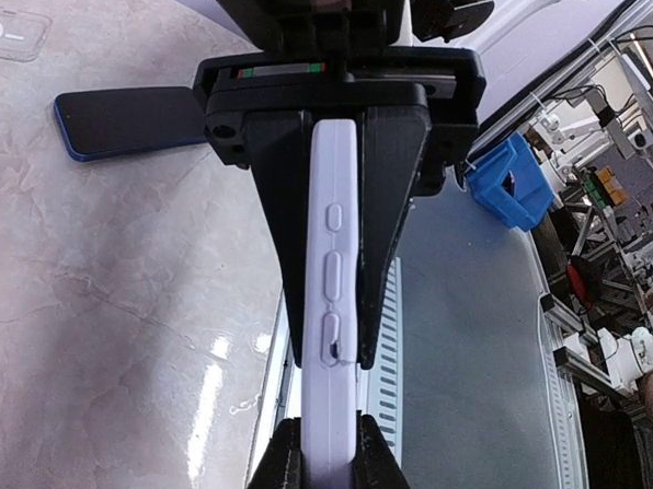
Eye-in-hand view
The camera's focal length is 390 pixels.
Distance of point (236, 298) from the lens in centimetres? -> 27.2 cm.
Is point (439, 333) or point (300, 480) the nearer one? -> Point (300, 480).
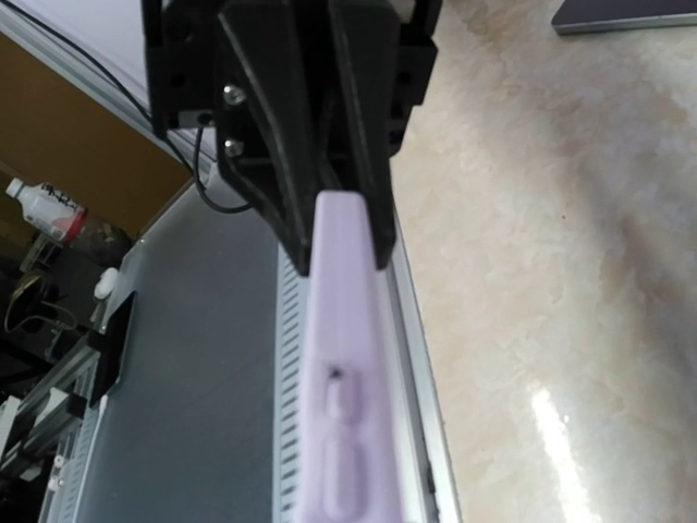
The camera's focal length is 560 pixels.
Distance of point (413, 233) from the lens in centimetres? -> 38.1 cm.
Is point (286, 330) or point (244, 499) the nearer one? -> Point (244, 499).
